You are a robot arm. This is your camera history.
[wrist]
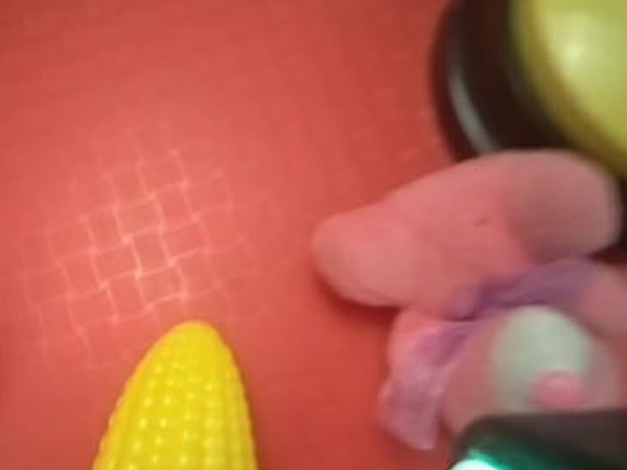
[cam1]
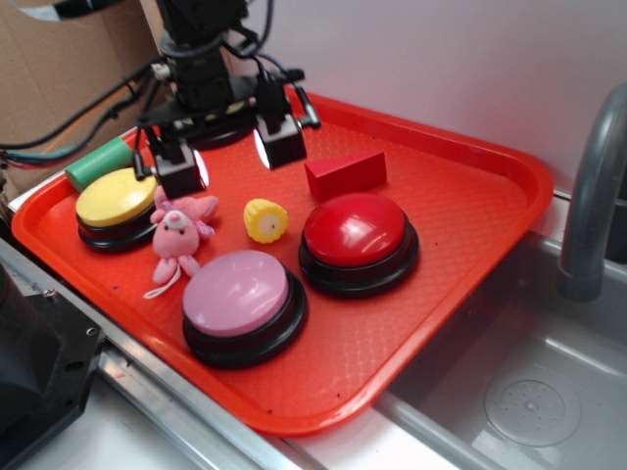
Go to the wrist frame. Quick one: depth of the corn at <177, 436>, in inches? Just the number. 3.8
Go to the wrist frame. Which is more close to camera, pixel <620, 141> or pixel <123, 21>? pixel <620, 141>
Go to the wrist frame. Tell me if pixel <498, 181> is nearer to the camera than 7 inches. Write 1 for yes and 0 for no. 1
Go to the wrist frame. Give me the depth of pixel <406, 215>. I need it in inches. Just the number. 4.5
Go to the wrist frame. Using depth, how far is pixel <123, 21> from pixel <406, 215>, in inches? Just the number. 3.5
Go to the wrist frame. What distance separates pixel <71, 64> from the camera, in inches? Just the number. 5.5
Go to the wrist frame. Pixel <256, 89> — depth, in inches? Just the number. 5.6
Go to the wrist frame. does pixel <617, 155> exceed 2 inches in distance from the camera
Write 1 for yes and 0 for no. 1
